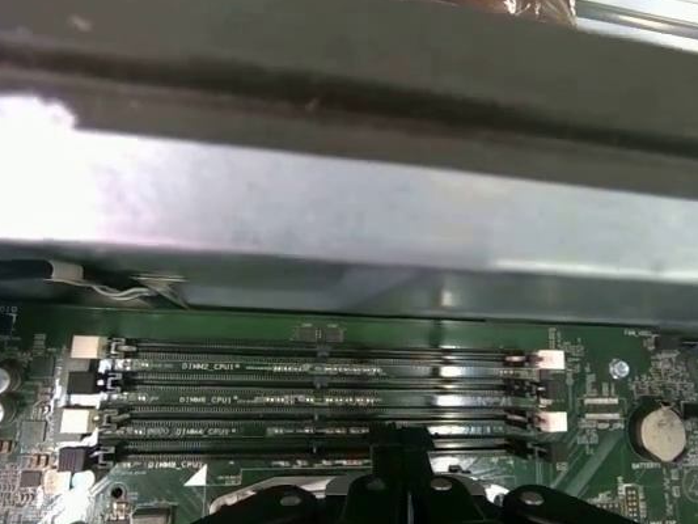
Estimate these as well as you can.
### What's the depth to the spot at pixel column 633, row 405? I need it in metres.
It's roughly 0.201 metres from the lens.

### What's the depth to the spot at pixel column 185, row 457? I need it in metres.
It's roughly 0.167 metres from the lens.

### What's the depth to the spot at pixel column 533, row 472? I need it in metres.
It's roughly 0.189 metres from the lens.

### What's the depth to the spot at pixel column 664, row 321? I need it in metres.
It's roughly 0.194 metres from the lens.

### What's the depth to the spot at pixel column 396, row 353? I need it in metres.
It's roughly 0.185 metres from the lens.

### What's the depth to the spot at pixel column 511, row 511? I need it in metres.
It's roughly 0.105 metres from the lens.

